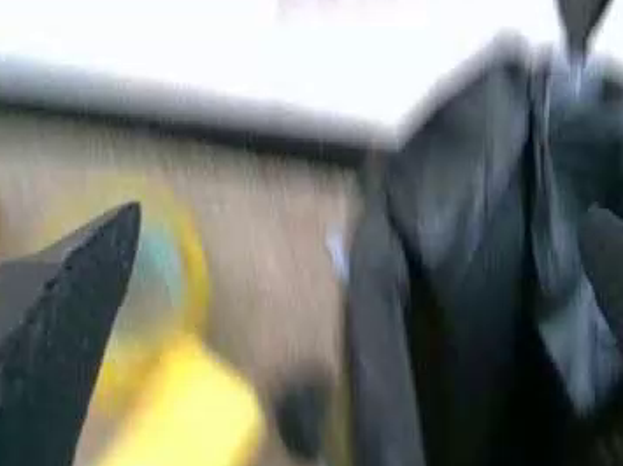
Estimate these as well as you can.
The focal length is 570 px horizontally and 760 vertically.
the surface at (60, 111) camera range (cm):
47.6
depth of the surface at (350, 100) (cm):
50.3
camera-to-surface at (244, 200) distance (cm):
51.9
